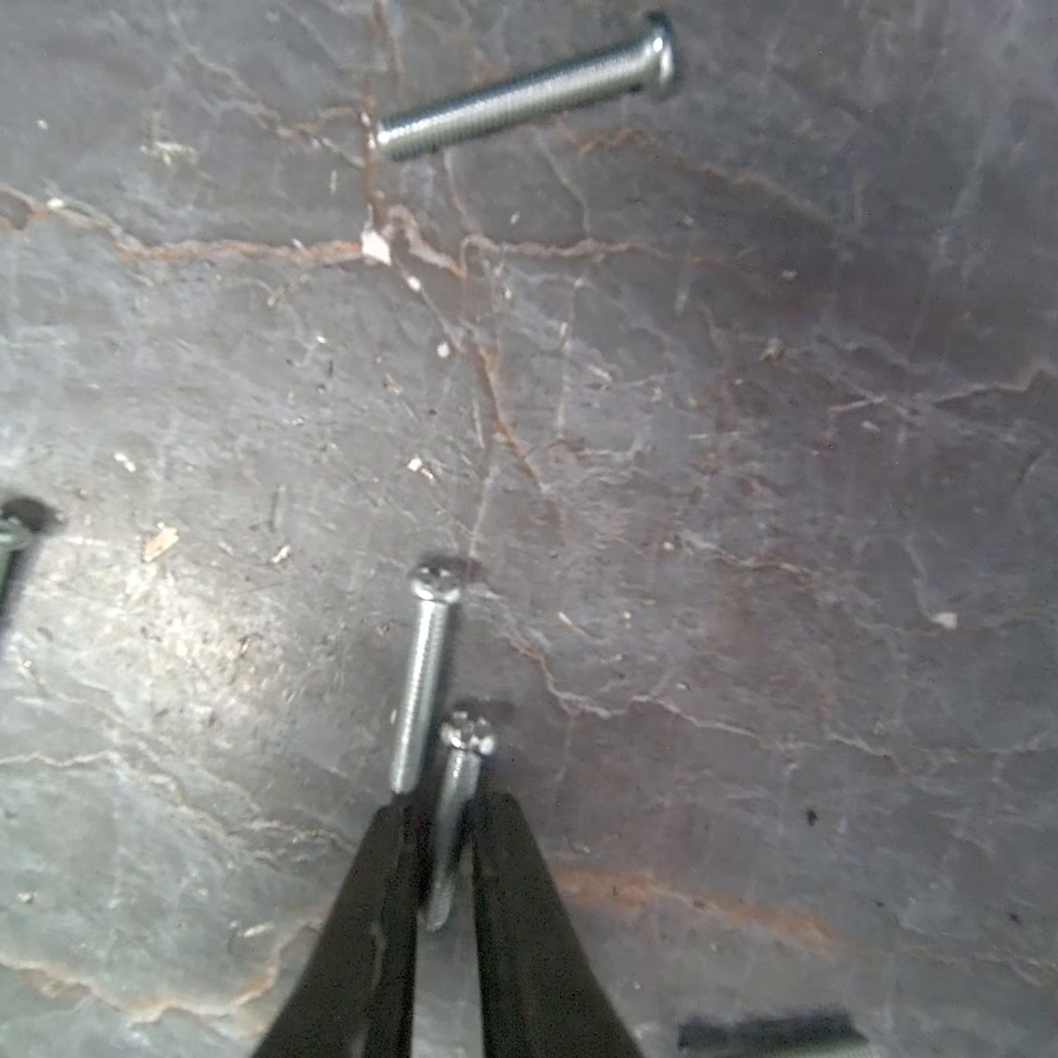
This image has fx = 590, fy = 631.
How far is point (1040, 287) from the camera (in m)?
0.098
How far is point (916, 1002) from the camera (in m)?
0.109
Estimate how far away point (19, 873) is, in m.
0.100
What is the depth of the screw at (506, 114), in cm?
8.4
